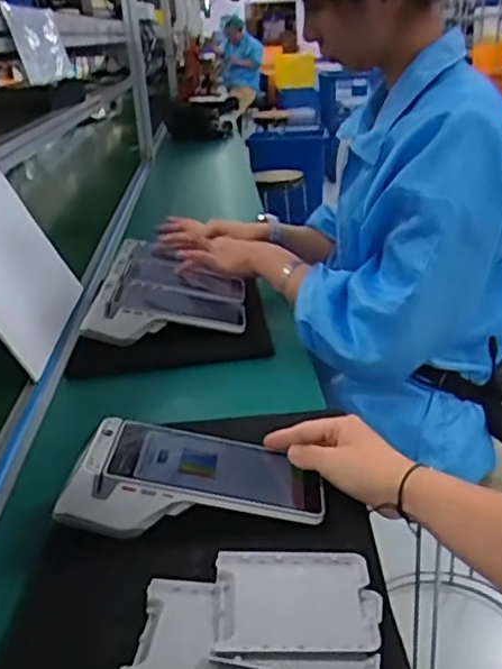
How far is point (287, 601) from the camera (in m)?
0.440
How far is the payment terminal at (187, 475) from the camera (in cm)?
55.2
